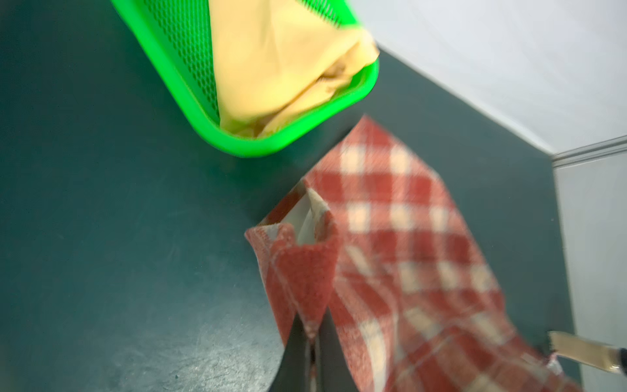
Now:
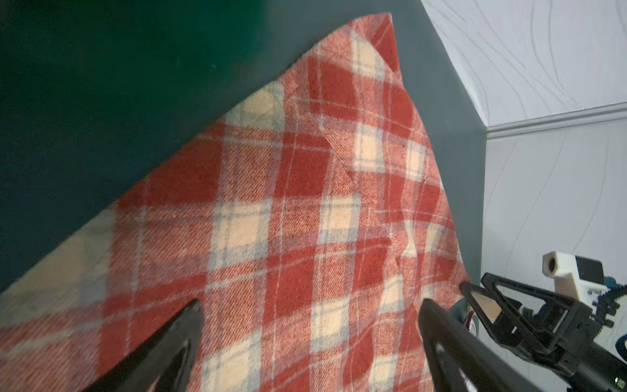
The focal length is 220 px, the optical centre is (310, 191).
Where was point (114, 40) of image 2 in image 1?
[270, 162]
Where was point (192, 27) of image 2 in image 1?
[294, 149]
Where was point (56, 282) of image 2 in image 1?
[254, 250]
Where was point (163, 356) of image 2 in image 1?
on the gripper
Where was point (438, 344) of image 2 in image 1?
on the gripper
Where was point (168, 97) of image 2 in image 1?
[286, 179]
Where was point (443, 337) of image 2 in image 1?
on the gripper
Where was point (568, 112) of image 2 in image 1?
out of view
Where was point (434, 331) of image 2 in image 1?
on the gripper
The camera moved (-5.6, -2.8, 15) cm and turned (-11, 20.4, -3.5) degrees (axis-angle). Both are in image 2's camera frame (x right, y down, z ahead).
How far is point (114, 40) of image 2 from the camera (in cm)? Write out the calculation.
In image 1: (270, 162)
Lens distortion: small, but non-square pixels can throw off triangulation
Depth ~ 11.7 cm
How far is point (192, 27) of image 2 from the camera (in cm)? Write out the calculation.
In image 1: (294, 149)
Lens distortion: small, but non-square pixels can throw off triangulation
Depth ~ 14.2 cm
